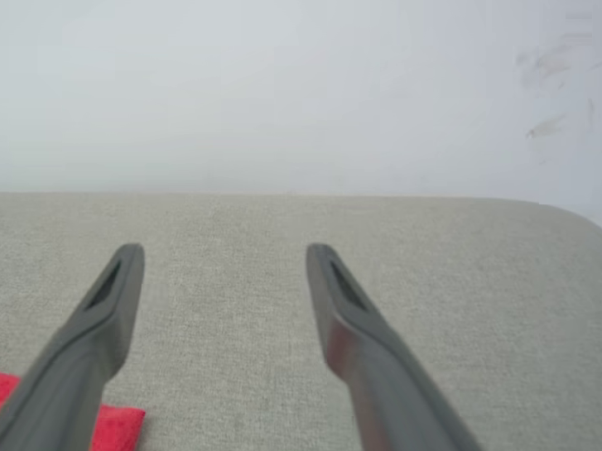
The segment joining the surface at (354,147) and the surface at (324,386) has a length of 44.7 cm.
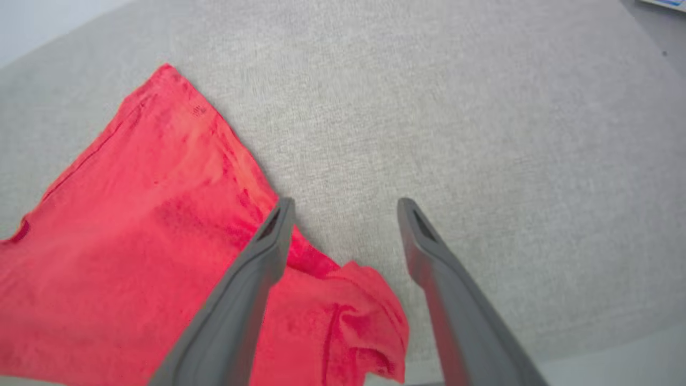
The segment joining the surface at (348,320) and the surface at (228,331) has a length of 11.4 cm.
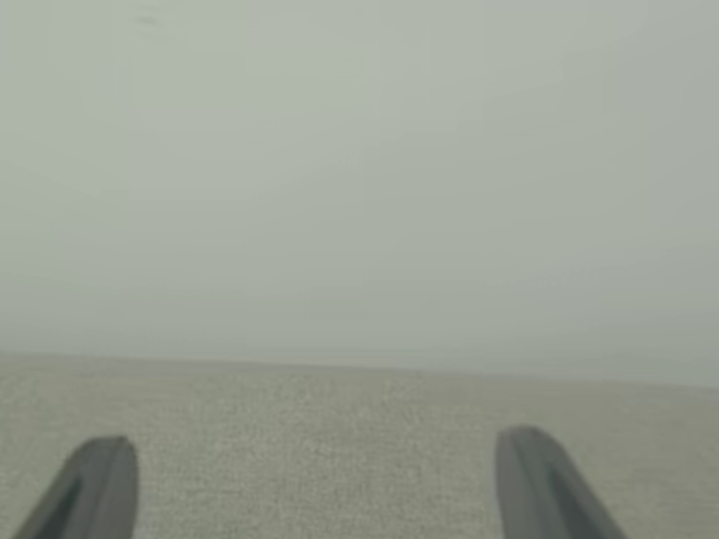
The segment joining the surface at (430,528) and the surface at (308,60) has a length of 37.4 cm.
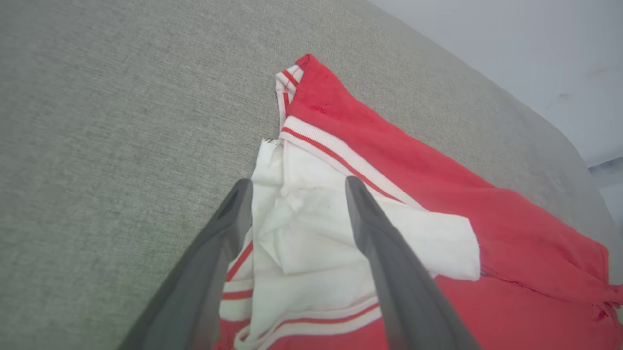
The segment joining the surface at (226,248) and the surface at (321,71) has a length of 16.9 cm.
